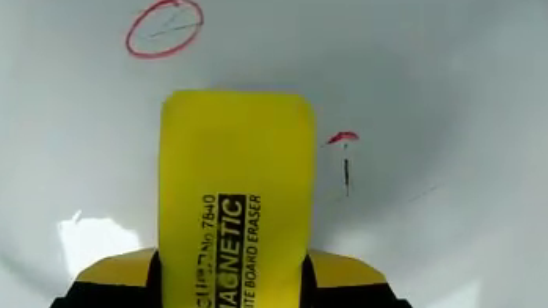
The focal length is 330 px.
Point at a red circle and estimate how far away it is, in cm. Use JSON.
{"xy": [171, 0], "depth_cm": 15.0}
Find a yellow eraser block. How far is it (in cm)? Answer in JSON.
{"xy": [234, 150], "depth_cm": 9.5}
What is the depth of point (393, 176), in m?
0.14
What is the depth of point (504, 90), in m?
0.14
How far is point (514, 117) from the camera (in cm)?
14.1
